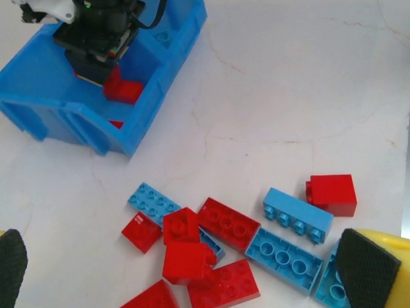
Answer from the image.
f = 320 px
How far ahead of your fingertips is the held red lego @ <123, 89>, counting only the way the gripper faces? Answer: 42.7 cm
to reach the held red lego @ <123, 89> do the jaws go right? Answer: no
